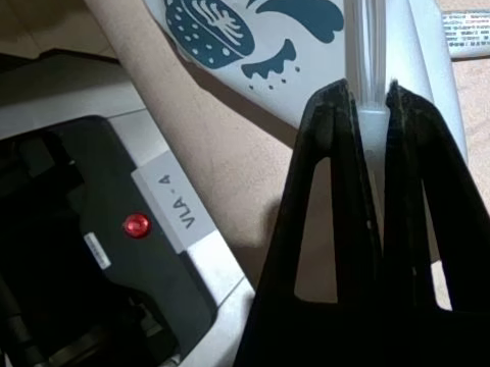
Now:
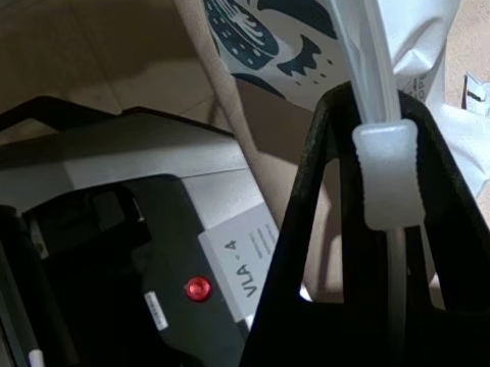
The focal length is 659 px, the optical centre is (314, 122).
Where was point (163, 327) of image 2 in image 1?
[106, 266]
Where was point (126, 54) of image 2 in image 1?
out of view
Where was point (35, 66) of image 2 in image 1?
out of view
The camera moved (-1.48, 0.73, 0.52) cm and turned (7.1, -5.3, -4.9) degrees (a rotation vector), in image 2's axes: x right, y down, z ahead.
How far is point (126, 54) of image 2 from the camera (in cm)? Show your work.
In image 1: out of view, so can't triangulate
Estimated depth ≈ 111.9 cm
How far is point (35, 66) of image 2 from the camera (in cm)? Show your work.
In image 1: out of view, so can't triangulate
Estimated depth ≈ 113.5 cm
